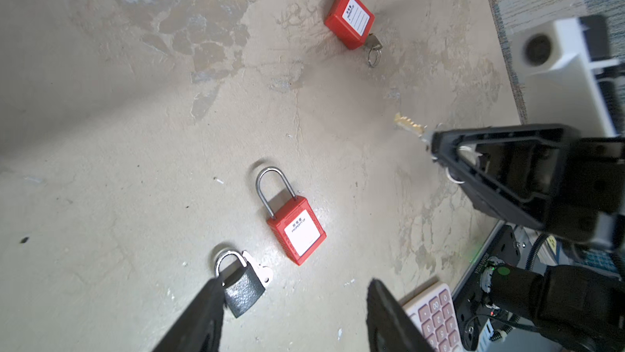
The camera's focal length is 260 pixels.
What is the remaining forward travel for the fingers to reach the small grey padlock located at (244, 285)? about 8.9 cm
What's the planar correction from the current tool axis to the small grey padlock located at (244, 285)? 4.2 cm to the left and 11.3 cm down
